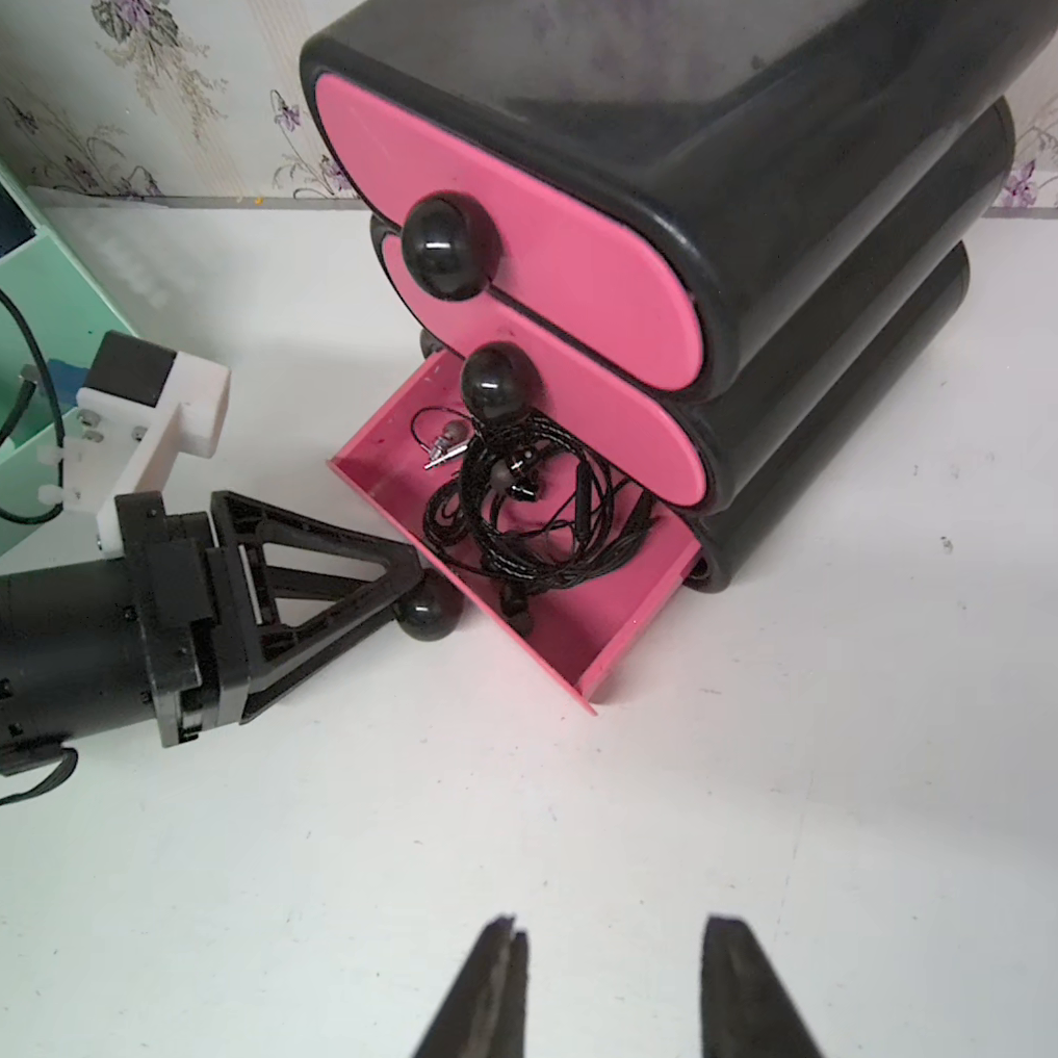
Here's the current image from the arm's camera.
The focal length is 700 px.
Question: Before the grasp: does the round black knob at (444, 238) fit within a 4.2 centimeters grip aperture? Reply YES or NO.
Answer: YES

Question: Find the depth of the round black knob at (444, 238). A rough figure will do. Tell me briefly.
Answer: Somewhere near 21 centimeters.

